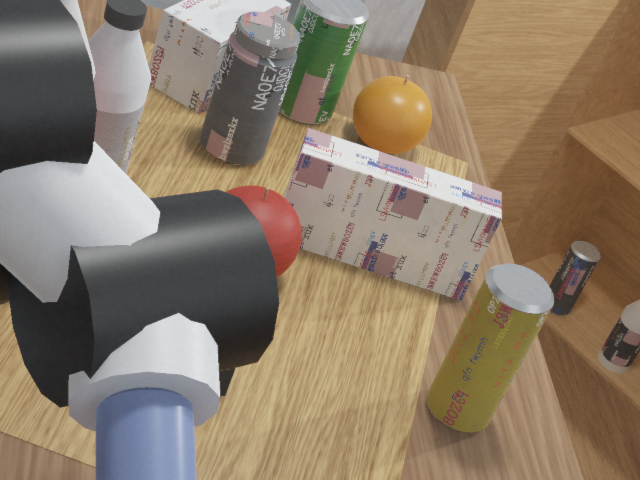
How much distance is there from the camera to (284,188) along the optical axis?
1.201 meters

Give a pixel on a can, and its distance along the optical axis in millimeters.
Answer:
(489, 347), 963 millimeters

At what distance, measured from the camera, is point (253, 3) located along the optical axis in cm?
128.4

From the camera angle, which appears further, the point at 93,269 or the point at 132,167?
the point at 132,167

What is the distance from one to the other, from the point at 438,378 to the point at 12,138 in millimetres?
462

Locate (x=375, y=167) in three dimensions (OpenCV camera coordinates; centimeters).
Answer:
(4.6, -6.0, 109.7)

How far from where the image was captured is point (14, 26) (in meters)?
0.656

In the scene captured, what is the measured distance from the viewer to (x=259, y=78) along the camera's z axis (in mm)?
1143

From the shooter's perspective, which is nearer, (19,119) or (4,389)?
(19,119)

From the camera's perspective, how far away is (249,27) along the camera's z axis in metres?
1.138

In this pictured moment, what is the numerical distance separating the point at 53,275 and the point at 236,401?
0.304 meters

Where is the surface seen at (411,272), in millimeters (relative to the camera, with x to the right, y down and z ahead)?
(79, 28, 1137)

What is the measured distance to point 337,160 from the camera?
1088 millimetres

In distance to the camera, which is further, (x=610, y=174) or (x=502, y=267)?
(x=610, y=174)

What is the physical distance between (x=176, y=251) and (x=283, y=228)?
332 millimetres

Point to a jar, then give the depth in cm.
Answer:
(250, 88), 115.0 cm

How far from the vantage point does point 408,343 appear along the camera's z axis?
3.551ft

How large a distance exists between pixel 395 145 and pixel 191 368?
61.0 cm

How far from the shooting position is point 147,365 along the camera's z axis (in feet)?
2.240
